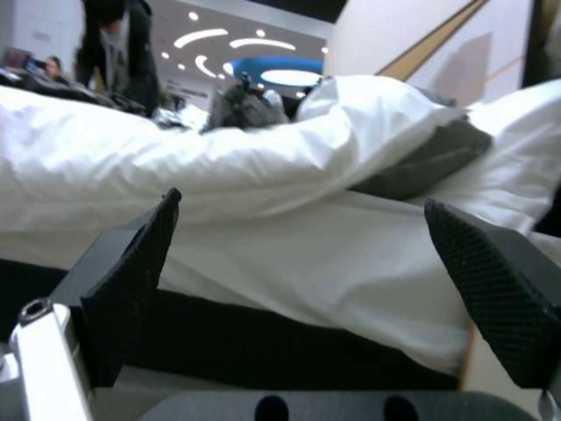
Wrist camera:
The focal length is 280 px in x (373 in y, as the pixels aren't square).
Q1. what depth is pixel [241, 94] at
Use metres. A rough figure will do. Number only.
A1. 0.58

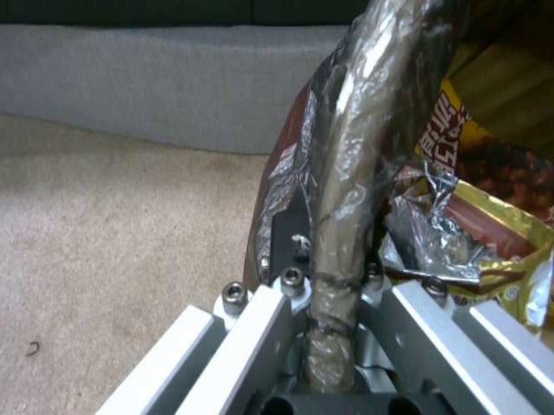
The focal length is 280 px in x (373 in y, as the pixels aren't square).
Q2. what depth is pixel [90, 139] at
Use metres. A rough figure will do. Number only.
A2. 0.55

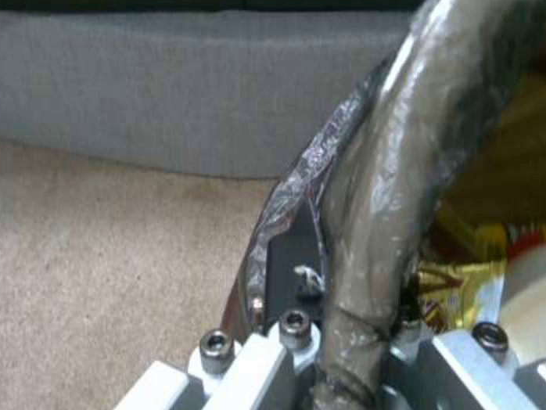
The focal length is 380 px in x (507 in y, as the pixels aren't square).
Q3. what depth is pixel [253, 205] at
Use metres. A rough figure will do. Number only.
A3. 0.55

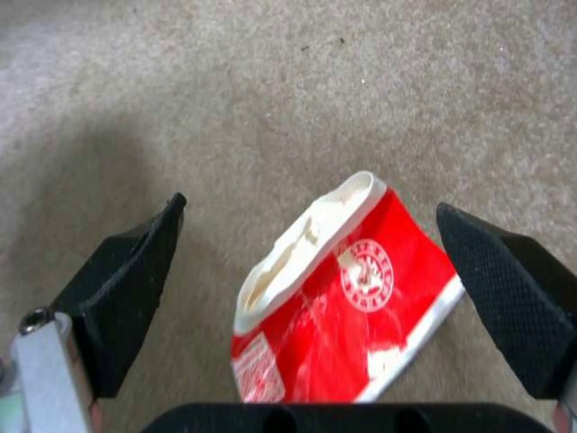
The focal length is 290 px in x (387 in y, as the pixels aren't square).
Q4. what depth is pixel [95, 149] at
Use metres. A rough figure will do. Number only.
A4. 0.27

